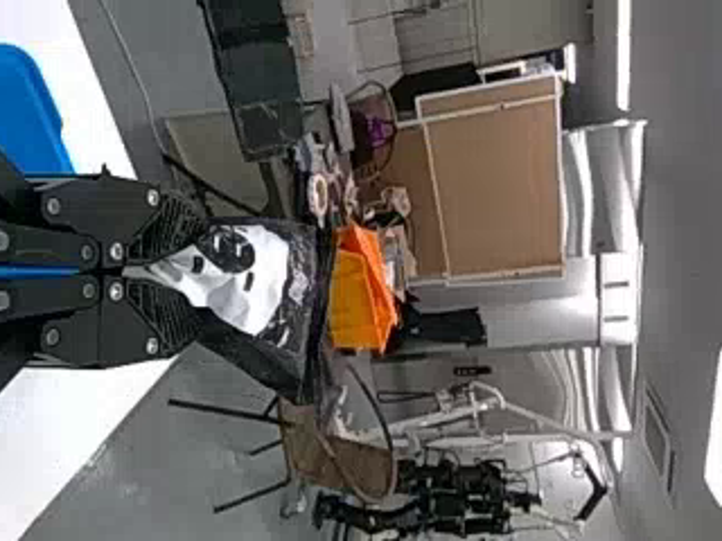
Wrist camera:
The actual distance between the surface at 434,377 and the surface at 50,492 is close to 4.85 m.
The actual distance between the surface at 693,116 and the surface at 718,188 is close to 0.59 m.
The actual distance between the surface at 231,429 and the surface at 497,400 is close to 1.95 m.
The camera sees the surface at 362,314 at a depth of 1.42 m.
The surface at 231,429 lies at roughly 2.30 m from the camera.
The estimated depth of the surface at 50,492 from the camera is 0.51 m.
